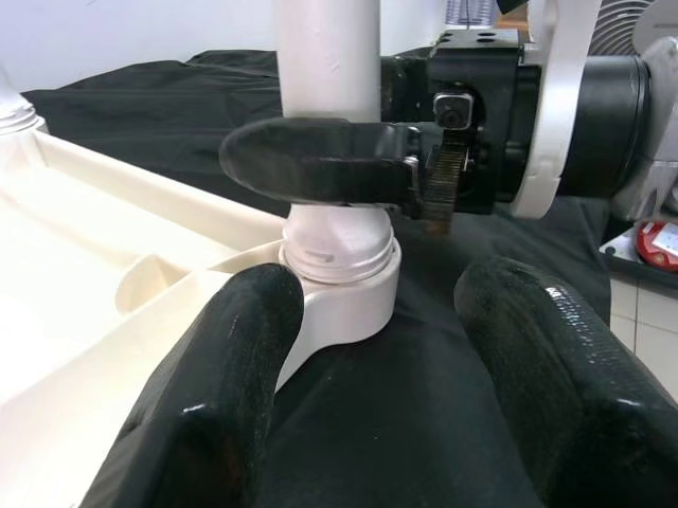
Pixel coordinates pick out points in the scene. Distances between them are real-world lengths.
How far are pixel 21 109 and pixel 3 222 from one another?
0.307ft

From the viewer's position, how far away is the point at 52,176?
0.913 ft

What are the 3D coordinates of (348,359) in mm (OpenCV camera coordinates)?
(3, 47, 190)

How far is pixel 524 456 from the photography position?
6.8cm

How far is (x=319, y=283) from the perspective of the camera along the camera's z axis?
176mm

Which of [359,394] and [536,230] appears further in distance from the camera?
[536,230]

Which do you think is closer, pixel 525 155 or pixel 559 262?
pixel 525 155

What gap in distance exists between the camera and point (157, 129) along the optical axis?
37.5cm

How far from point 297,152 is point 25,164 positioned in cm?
24.7

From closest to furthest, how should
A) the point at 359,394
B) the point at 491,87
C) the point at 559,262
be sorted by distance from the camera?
the point at 491,87 → the point at 359,394 → the point at 559,262

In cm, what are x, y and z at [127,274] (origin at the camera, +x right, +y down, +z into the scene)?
(-10.3, 1.0, 20.6)

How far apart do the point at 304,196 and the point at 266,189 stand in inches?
0.59

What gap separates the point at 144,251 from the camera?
0.219 m

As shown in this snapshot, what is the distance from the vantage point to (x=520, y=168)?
0.132 metres

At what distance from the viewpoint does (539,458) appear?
0.211ft

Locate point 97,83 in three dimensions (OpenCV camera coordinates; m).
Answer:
(-0.268, -0.188, 0.469)

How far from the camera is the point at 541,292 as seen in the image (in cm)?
7.3

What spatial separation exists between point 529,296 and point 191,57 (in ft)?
2.201

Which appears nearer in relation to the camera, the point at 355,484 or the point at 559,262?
the point at 355,484

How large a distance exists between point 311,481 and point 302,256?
0.271 feet

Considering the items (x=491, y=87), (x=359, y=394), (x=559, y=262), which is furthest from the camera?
(x=559, y=262)

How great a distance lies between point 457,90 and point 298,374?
125 millimetres

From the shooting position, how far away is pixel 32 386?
0.133m
